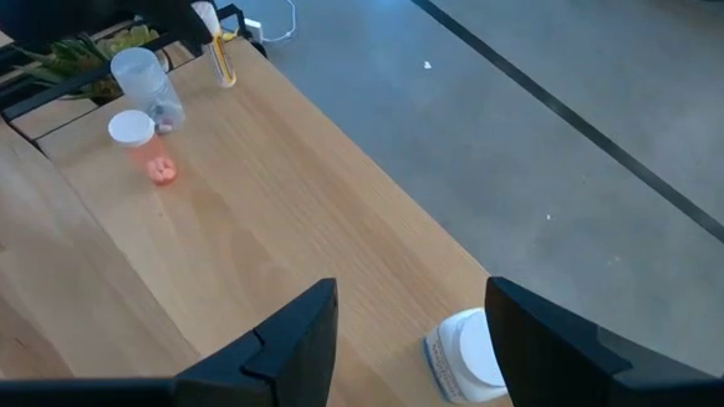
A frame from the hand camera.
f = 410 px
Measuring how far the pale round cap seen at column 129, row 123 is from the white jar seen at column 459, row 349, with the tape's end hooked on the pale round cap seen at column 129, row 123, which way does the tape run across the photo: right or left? right
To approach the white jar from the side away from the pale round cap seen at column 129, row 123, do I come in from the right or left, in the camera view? right
